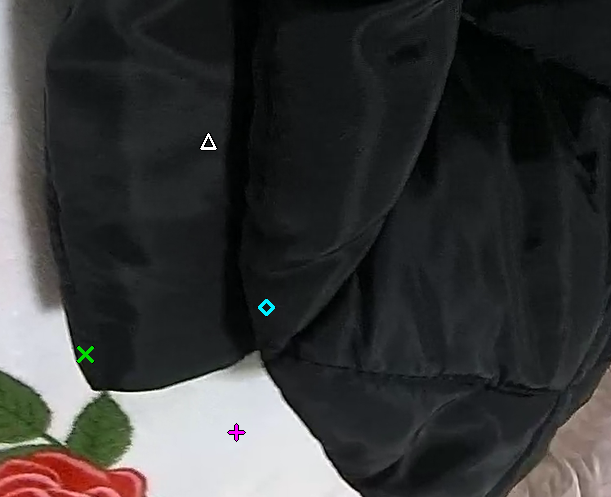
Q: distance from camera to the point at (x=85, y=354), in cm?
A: 10.4
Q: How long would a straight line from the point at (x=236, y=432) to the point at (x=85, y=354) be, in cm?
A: 12.0
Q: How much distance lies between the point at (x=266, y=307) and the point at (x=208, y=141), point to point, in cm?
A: 3.4
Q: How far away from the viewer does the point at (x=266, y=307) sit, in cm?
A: 9.8
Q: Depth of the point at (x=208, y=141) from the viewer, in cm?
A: 8.7
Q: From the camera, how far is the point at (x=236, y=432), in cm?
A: 20.9
